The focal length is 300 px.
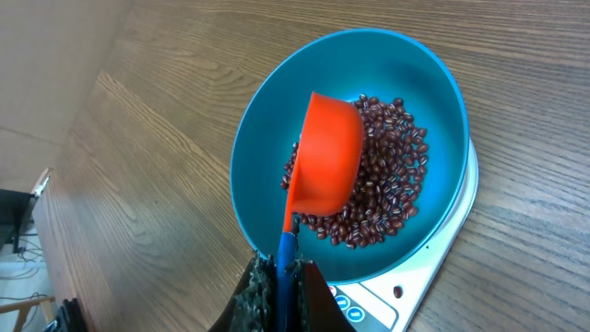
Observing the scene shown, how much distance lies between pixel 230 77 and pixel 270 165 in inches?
9.02

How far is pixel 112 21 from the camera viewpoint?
2.457 ft

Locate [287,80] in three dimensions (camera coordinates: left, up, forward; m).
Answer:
(0.005, 0.068, 0.242)

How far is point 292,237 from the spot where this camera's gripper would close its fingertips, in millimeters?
12

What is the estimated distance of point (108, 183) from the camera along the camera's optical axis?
22.86 inches

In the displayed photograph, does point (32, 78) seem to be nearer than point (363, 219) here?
No

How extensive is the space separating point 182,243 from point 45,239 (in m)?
0.53

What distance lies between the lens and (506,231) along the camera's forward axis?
0.21 m

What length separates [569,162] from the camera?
20.1 centimetres

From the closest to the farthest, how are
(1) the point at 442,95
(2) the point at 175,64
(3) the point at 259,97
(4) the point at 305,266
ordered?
1. (4) the point at 305,266
2. (1) the point at 442,95
3. (3) the point at 259,97
4. (2) the point at 175,64

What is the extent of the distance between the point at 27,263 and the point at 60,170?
2788 millimetres

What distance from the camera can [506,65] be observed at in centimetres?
23.7

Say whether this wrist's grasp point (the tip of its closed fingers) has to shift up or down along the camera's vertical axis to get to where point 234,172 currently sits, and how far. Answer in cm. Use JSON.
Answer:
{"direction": "up", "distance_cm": 2.8}

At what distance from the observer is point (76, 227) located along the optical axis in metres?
0.62

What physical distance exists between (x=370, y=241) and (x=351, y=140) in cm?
11.1

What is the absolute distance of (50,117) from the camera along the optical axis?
2.485ft

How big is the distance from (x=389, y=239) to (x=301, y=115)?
0.422 feet

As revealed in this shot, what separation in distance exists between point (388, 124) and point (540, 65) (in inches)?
4.80

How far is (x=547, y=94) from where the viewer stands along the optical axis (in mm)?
218

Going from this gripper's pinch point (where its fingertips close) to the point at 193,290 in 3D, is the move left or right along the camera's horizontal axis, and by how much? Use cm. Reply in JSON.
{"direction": "left", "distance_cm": 12.5}

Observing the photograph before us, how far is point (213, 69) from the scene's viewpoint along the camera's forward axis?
47.2cm

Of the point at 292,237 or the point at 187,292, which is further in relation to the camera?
the point at 187,292

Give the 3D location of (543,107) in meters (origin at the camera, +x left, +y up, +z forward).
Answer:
(-0.183, 0.042, 0.217)

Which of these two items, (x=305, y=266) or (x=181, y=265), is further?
(x=181, y=265)

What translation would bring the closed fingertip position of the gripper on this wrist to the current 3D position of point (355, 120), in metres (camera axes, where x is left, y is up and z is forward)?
(-0.030, 0.056, 0.048)

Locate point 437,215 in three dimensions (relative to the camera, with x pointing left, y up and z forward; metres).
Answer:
(-0.089, -0.031, 0.184)

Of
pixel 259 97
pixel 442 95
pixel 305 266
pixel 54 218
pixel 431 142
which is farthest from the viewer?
pixel 54 218
